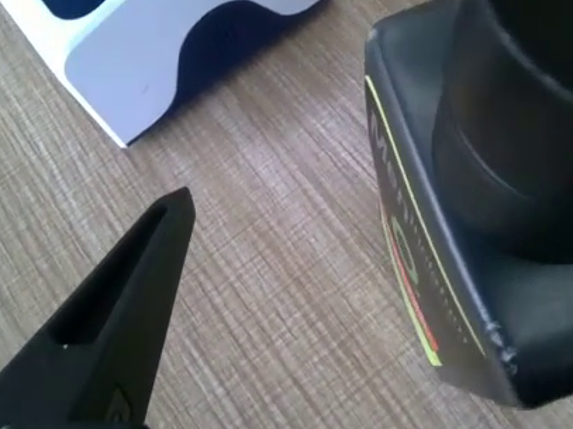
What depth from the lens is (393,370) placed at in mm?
150

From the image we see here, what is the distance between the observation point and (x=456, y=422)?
141 mm

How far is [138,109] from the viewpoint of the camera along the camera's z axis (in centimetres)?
17.8

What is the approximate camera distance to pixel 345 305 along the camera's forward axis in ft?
0.52

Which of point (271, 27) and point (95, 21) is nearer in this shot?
point (95, 21)

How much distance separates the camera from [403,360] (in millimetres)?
150

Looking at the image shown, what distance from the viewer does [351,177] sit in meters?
0.17

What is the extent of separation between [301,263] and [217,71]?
0.09 meters

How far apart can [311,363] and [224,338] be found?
3.3 centimetres

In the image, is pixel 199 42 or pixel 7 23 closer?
pixel 199 42

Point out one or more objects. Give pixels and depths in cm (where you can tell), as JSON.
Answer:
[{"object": "scanner", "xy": [168, 28], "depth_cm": 16.2}, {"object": "bottle", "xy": [548, 213]}]

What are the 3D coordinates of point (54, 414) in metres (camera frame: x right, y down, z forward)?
(-0.032, 0.028, 0.067)

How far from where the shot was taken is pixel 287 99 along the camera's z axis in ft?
0.61

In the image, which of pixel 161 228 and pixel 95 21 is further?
pixel 95 21

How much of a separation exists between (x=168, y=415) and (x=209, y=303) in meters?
0.04

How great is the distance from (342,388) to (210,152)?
10.3 cm

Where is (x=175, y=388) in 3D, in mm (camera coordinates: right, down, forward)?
(-38, 62, 165)

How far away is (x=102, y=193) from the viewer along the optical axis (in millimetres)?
194
